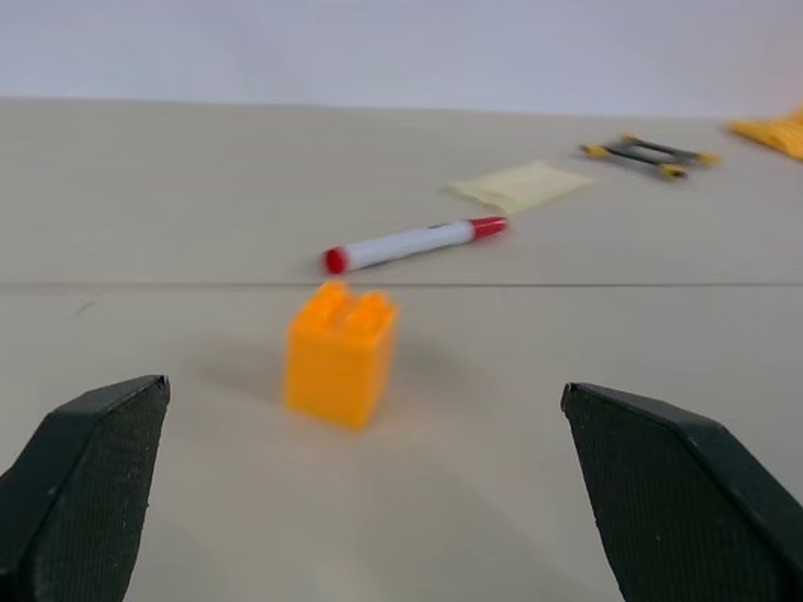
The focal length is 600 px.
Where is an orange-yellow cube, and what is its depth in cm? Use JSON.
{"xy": [342, 357], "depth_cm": 19.6}
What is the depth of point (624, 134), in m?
0.610
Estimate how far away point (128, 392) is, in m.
0.087
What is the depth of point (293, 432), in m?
0.207
